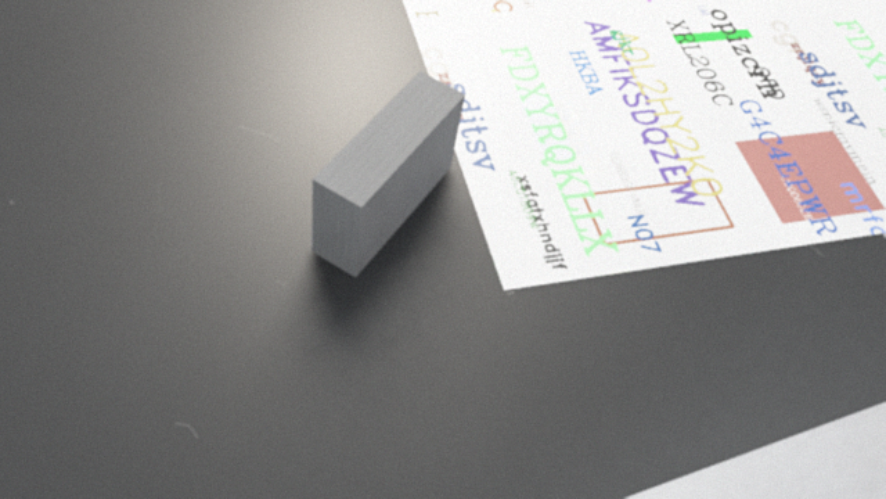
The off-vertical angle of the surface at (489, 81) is 90 deg.
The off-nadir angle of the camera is 37 deg.
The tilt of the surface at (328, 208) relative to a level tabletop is 90 deg.
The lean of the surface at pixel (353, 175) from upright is 90 deg.
